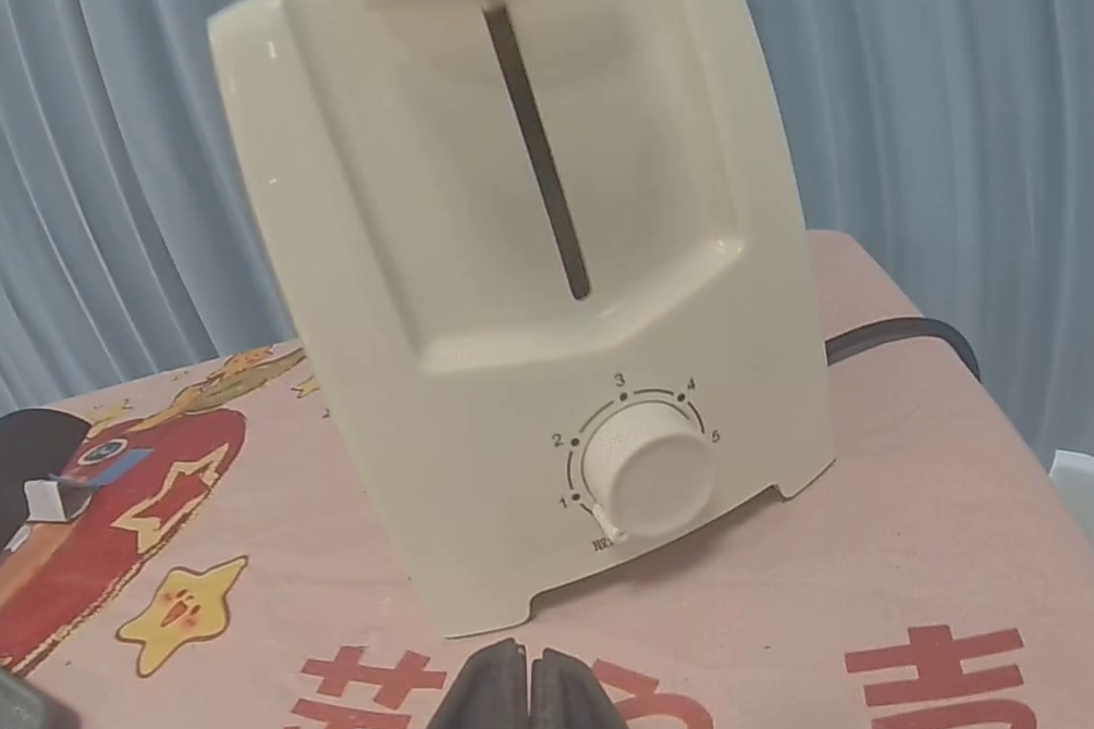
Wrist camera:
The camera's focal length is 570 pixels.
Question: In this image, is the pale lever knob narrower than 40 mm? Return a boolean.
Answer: true

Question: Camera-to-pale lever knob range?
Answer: about 122 mm

